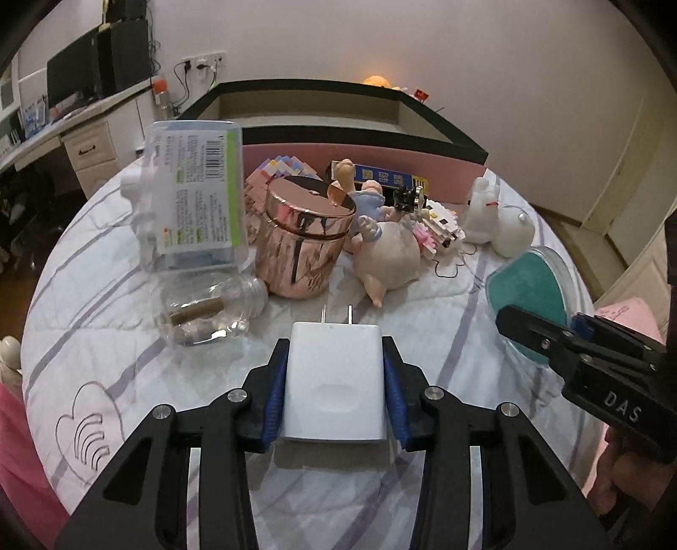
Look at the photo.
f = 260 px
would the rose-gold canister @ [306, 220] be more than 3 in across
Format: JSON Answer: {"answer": false}
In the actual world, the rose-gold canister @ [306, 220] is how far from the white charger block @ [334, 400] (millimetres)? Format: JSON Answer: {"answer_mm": 74}
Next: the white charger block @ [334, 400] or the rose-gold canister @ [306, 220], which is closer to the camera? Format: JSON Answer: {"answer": "white charger block"}
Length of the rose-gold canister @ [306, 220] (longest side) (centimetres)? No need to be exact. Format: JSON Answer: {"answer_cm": 6}
